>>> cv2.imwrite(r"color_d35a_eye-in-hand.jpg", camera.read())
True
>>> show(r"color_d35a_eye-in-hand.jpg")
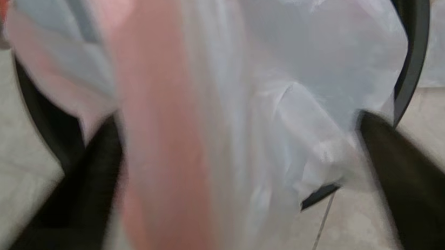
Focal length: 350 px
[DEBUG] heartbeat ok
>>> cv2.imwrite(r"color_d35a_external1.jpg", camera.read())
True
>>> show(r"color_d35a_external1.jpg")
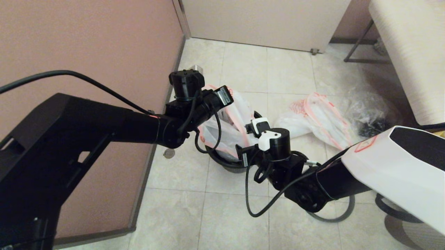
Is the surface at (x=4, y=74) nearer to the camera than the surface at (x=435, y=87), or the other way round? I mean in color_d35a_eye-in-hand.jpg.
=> The surface at (x=435, y=87).
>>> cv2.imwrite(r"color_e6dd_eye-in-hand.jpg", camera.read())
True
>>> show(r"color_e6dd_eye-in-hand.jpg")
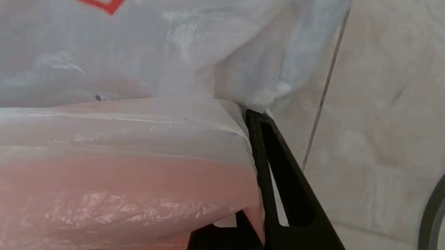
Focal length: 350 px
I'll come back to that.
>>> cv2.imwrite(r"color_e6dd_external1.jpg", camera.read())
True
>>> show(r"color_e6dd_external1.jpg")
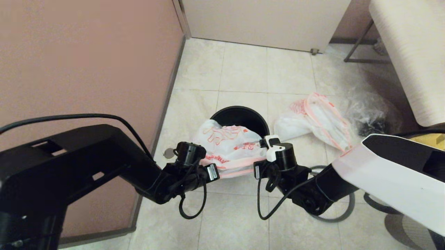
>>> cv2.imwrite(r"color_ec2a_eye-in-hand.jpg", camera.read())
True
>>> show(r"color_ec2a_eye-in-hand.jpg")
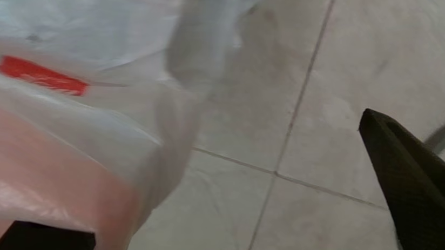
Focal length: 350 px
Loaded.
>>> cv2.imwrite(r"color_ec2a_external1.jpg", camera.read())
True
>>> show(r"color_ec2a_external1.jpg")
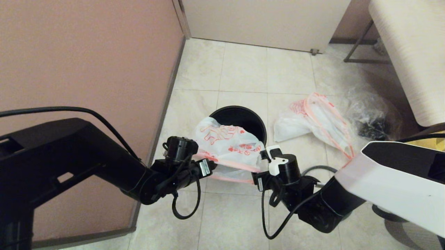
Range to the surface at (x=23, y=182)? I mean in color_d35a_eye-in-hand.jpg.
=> 500mm.
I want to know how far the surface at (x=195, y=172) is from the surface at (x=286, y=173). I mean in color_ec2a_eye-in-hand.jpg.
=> 105mm.
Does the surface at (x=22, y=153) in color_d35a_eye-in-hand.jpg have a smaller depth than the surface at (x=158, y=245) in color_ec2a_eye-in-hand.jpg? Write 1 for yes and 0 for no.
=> 0
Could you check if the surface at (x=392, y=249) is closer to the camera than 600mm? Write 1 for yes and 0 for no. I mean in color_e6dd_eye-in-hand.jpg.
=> 1
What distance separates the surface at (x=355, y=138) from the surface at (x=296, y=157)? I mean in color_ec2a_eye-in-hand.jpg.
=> 67mm.
